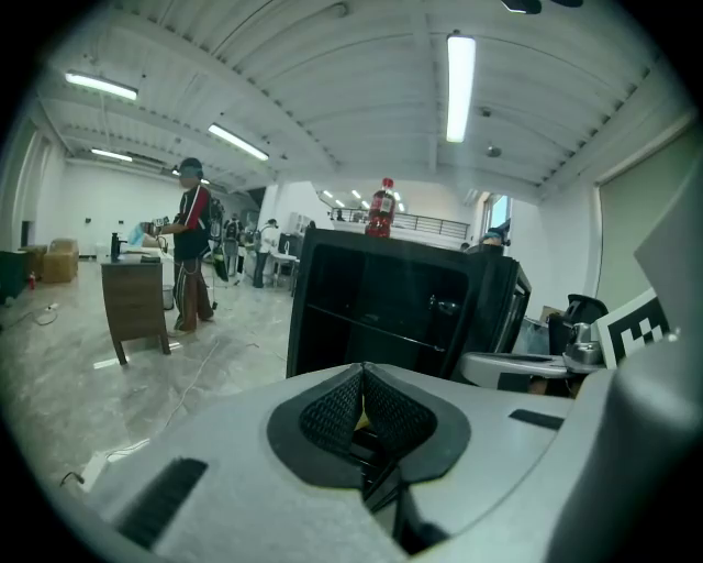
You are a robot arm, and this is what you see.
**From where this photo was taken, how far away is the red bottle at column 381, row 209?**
The depth is 34.7 cm.

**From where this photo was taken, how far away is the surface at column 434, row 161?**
The depth is 196.7 cm.

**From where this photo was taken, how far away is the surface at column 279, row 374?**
The depth is 114.7 cm.

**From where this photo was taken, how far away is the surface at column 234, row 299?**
The depth is 227.7 cm.

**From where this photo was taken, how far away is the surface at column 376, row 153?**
The depth is 240.1 cm.

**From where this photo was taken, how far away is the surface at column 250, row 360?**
The depth is 119.0 cm.

